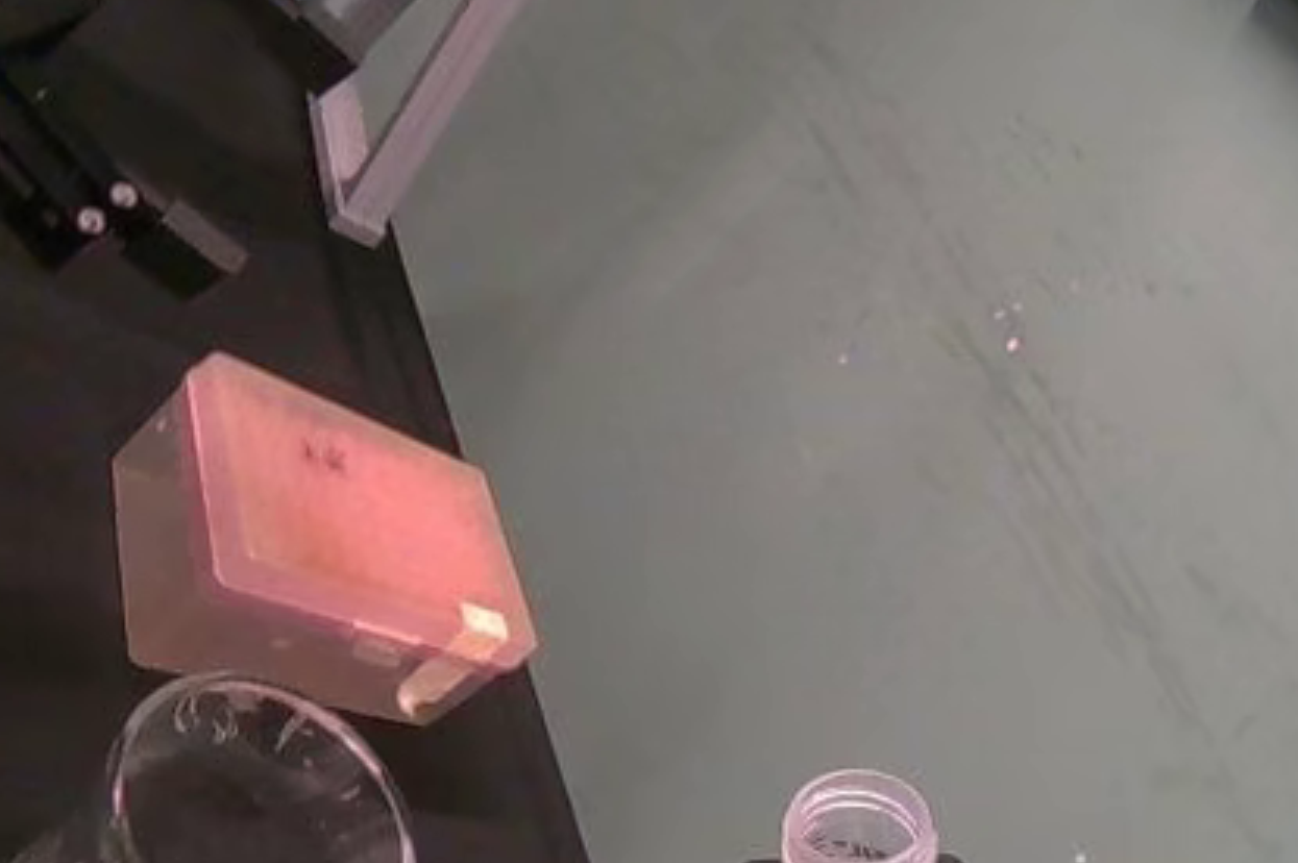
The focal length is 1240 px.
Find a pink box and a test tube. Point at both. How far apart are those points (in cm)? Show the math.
Pink box: pixel (311, 548), depth ≈ 35.5 cm
Test tube: pixel (858, 845), depth ≈ 15.0 cm
Difference in the image plane ≈ 14.9 cm
Depth difference = 35.5 − 15.0 = 20.5 cm
Distance = √(difference in the image plane² + depth difference²) = √(14.9² + 20.5²) = 25.3 cm
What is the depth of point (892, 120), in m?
0.95
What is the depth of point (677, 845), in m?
0.86
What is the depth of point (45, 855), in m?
0.15
